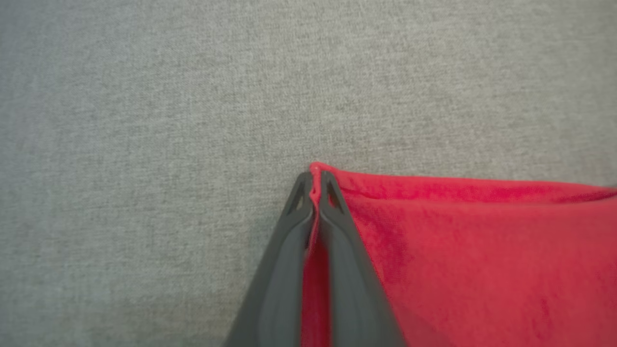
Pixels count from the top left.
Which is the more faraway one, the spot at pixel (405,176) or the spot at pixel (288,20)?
The spot at pixel (288,20)
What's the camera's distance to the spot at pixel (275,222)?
Roughly 9.3 cm
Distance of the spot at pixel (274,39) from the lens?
Roughly 11.3 cm
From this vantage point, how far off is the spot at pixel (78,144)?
Roughly 10.5 cm
